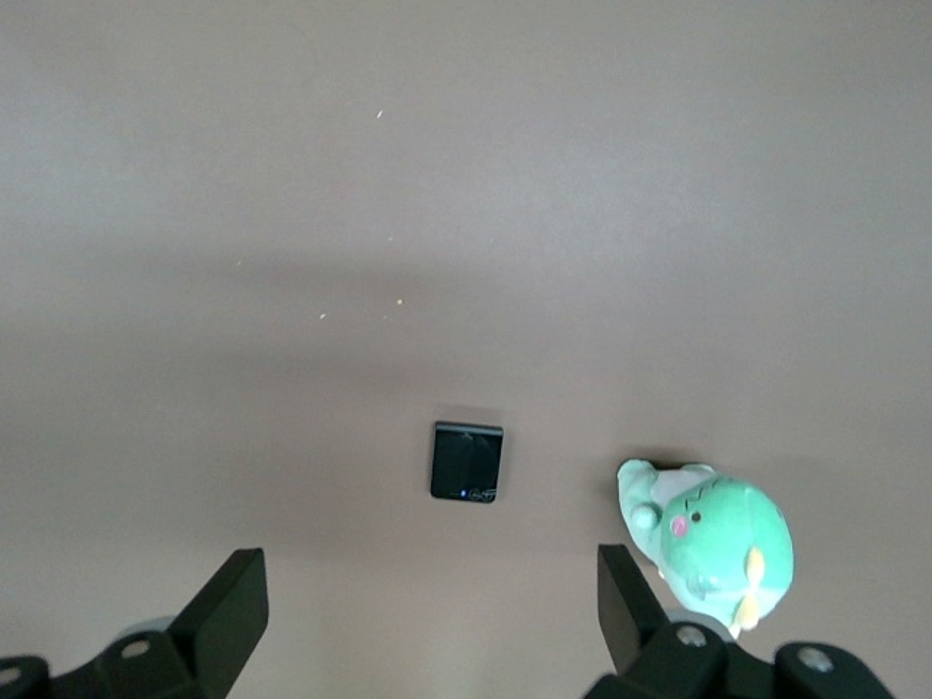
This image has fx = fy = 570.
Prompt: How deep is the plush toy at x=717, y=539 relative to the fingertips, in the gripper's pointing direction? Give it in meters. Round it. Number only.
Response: 0.26

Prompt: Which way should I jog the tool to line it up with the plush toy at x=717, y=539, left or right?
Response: right

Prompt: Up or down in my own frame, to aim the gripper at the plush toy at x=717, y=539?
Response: down

